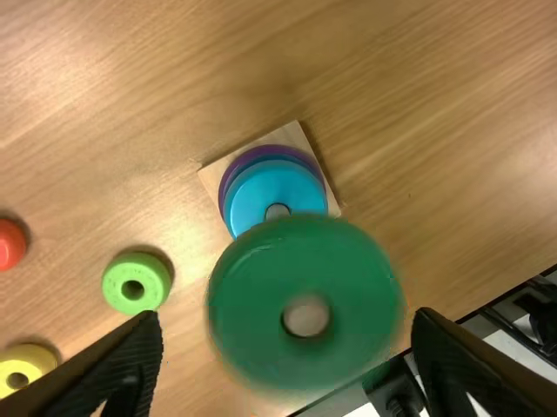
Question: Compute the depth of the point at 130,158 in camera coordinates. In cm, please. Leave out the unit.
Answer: 26.1

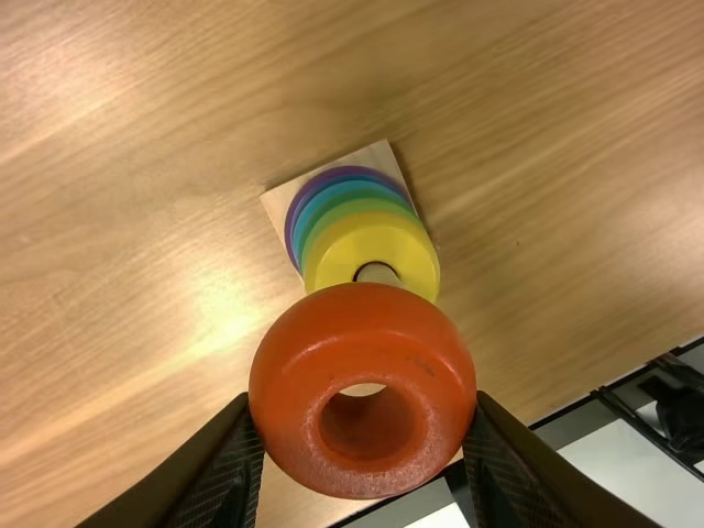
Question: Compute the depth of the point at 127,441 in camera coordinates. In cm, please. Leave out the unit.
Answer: 30.7

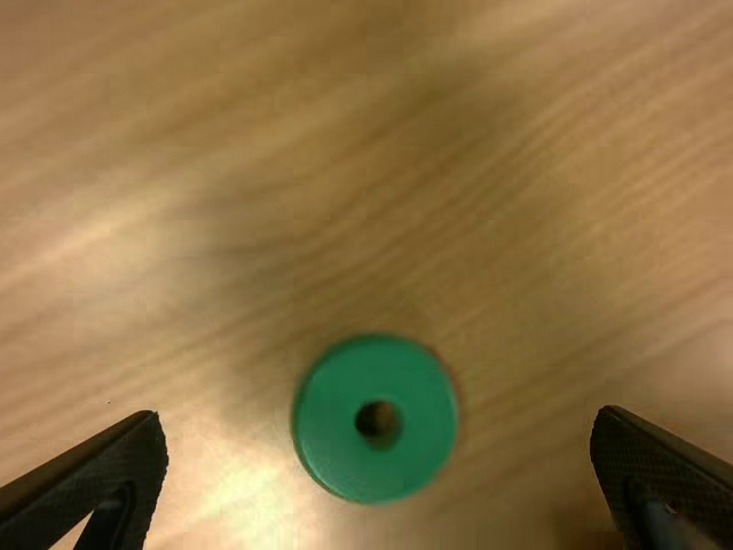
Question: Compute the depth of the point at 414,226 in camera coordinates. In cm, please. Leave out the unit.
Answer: 17.2

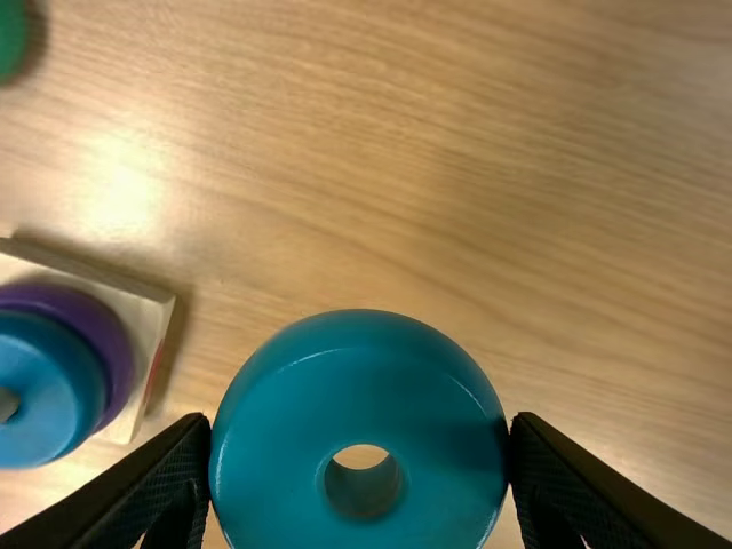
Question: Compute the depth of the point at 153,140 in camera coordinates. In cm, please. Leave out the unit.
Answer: 19.8

